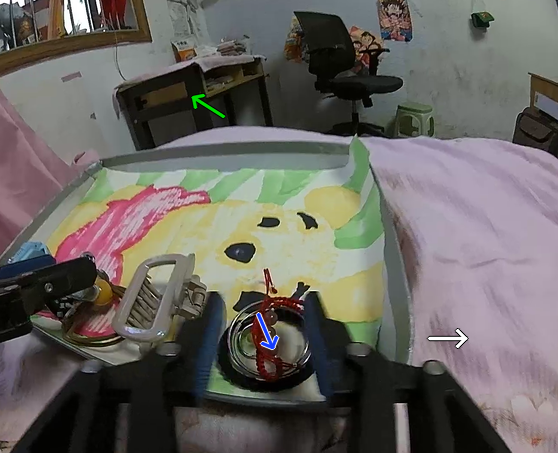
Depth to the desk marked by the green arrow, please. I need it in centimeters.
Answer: 84.9
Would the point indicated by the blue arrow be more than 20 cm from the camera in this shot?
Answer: No.
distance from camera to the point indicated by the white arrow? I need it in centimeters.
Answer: 11.9
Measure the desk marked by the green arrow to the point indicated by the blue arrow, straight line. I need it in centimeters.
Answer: 95.0
